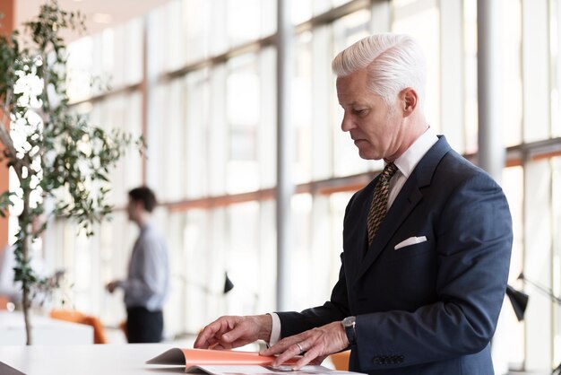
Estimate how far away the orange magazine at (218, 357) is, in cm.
190.4
